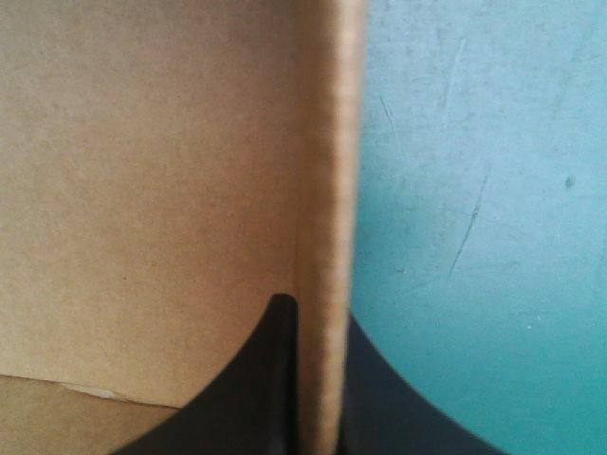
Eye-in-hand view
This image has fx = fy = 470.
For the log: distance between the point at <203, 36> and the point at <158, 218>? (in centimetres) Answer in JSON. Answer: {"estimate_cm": 6.8}
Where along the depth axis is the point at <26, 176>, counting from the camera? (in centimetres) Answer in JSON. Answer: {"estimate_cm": 17.8}
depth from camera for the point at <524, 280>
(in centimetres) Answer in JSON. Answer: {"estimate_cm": 18.8}
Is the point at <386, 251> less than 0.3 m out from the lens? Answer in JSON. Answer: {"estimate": true}
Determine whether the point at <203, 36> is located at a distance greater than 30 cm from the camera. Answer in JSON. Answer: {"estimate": false}
